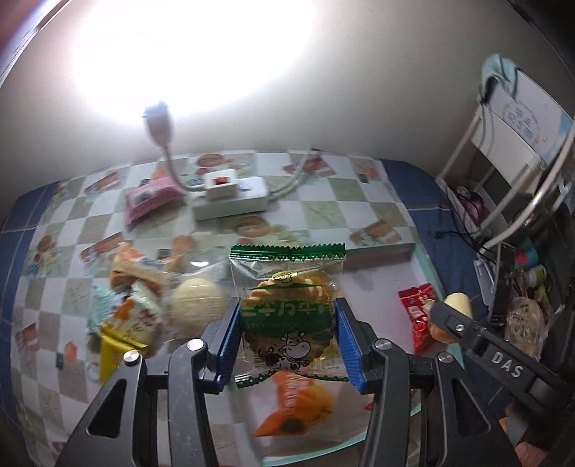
What's the extra depth of the white power strip located at <234, 201> beyond the gooseneck lamp located at <158, 122> in mm? No need to be exact. Leave out the unit.
119
Please compare the orange packet located at <295, 406> and the checked tablecloth located at <323, 201> and say which is nearer to the camera.
orange packet
Please give distance of the white power strip located at <234, 201> from the checked tablecloth located at <323, 201>. In mm, please. No need to be exact. Leave out the unit.
153
Give me the depth of the pink packet located at <151, 201>. In mm, please. No need to be exact. Leave out the unit.
285
Relative to the camera, is the point at <215, 369> nearer than the point at <261, 216>?
yes
